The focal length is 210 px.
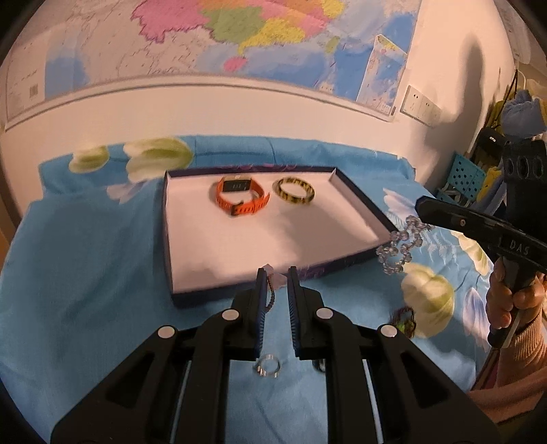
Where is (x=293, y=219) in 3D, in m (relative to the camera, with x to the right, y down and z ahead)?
(0.025, 0.000, 0.282)

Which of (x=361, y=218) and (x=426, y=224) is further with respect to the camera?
(x=361, y=218)

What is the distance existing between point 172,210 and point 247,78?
0.806 feet

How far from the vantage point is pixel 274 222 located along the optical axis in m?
0.27

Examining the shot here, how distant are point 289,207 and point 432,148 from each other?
73.1 cm

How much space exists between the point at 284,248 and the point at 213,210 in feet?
0.33

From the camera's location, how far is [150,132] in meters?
0.29

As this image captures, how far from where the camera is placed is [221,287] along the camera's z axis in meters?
0.16

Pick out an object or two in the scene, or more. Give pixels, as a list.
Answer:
- silver ring (268, 365)
- blue bedsheet (85, 273)

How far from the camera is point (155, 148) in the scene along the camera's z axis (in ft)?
0.96

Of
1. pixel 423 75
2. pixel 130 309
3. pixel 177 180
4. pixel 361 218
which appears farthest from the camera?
pixel 423 75

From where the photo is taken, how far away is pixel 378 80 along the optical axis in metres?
0.37

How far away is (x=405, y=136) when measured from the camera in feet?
1.72

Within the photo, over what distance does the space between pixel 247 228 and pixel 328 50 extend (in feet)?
1.18

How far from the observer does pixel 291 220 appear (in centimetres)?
27.9

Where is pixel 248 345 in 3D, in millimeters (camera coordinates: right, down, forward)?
(-10, 46, 67)

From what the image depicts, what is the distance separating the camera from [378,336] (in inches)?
2.53

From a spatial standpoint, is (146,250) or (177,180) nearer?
(146,250)
